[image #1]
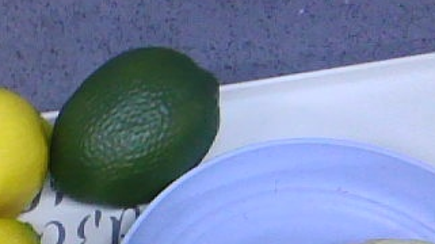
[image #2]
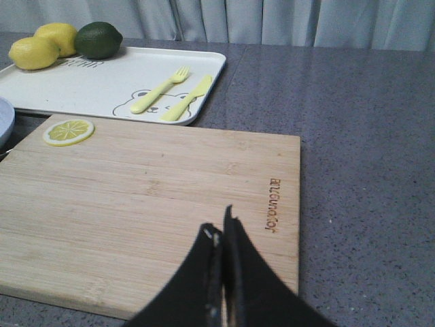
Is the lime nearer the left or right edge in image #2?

left

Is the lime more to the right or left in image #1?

left

